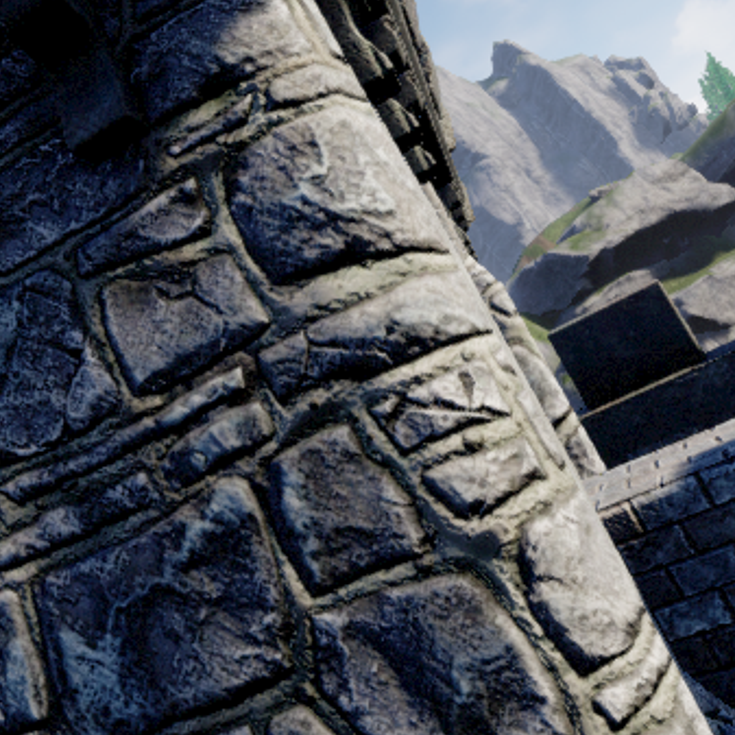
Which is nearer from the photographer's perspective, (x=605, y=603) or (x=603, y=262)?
(x=605, y=603)

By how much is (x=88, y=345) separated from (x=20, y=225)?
685 millimetres

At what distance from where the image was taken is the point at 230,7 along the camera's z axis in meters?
2.93

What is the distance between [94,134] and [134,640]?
2.15m

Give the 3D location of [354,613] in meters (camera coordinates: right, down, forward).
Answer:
(-0.06, 0.93, 2.86)

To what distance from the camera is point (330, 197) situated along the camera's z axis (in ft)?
9.39

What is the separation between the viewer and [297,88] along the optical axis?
9.57ft

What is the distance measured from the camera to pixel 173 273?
2.98 metres

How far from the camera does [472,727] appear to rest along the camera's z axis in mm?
2781

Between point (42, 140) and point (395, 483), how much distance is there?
2.25 meters

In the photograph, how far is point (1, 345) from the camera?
3170 millimetres

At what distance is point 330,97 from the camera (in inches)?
115

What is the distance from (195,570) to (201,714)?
0.56 metres

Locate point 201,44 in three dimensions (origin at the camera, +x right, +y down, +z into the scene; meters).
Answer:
(-0.75, -1.45, 2.93)

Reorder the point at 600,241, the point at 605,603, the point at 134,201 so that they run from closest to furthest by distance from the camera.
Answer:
the point at 605,603
the point at 134,201
the point at 600,241

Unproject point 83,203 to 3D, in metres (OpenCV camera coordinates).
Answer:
(-1.31, -0.76, 3.07)

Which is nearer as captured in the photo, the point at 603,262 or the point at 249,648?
the point at 249,648

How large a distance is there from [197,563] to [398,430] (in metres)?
1.02

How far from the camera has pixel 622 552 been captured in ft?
13.6

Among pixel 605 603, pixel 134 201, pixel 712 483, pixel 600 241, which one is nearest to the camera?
pixel 605 603

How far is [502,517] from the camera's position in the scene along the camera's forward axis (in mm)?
2775

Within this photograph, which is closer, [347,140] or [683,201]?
[347,140]

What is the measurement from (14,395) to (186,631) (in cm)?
130
